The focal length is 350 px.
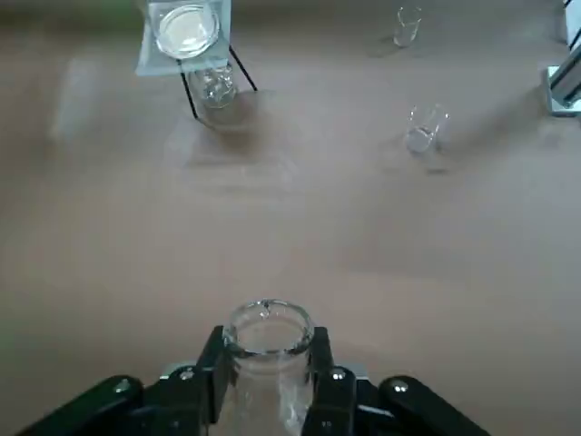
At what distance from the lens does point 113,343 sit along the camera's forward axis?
0.503 m

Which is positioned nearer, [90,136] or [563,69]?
[563,69]

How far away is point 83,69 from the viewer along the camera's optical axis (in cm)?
64.9

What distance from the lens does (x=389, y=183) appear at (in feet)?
1.709

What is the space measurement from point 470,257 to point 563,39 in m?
0.390

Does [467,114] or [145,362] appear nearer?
[145,362]

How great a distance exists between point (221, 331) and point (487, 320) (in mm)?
432

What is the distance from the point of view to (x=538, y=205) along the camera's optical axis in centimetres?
48.7

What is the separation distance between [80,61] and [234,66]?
0.304m

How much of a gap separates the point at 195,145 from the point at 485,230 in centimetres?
45.7

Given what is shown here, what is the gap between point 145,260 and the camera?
0.532 m

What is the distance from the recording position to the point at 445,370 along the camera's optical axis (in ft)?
1.460

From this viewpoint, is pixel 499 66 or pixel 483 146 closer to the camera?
pixel 483 146

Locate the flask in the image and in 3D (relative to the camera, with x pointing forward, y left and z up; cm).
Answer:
[269,387], at (13.0, 0.8, -6.2)

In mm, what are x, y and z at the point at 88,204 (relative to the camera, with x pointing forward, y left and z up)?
(570, 331, 24)

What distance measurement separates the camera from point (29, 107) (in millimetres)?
638

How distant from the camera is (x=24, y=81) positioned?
657 mm

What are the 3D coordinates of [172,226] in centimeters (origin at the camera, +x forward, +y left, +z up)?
(54.2, 18.5, -1.1)
